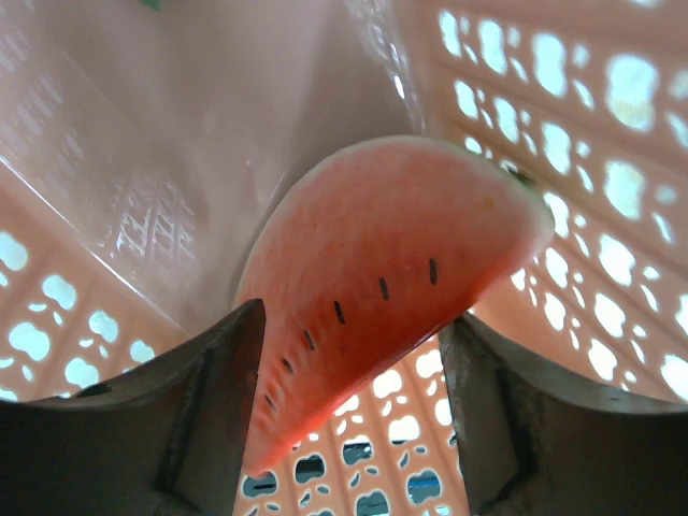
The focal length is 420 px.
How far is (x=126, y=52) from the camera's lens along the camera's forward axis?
133 millimetres

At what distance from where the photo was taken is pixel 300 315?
0.135 meters

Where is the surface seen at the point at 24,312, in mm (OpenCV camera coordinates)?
(-110, 18, 141)

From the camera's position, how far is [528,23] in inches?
3.65

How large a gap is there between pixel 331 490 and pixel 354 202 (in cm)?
11.7

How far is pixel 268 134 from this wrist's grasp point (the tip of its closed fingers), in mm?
73

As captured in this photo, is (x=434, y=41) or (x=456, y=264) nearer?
(x=456, y=264)

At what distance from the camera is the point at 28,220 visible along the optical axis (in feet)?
0.504

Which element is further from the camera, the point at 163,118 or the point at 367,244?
the point at 163,118

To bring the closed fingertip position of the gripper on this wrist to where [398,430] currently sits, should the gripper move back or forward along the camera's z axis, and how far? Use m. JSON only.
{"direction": "forward", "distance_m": 0.025}

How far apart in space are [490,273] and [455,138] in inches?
2.60

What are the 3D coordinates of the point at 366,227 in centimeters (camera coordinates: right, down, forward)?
(0.5, -0.9, 12.6)

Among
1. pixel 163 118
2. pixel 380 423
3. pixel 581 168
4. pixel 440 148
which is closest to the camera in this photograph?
pixel 581 168

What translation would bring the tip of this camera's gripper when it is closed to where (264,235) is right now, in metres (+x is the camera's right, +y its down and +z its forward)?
(-0.033, -0.028, 0.013)

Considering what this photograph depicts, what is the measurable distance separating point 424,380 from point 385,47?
134 mm

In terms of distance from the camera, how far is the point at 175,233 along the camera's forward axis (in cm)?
17.3

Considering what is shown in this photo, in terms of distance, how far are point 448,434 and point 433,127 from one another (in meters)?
0.122

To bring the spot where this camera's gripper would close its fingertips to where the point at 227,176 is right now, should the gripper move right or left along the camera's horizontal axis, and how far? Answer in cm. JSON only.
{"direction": "left", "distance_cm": 4.8}

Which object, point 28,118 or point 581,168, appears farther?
point 28,118

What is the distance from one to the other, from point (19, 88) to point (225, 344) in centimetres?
11.0

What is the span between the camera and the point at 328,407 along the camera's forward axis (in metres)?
0.131

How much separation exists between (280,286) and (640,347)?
0.106 meters

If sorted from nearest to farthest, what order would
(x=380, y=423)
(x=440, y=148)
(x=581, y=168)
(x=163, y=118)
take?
(x=581, y=168) → (x=440, y=148) → (x=163, y=118) → (x=380, y=423)

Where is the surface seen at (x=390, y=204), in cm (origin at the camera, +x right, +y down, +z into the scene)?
(1.2, -1.6, 12.4)

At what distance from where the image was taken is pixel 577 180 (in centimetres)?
10.3

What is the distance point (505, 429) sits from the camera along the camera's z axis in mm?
84

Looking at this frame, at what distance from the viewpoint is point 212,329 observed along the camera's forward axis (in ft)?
0.384
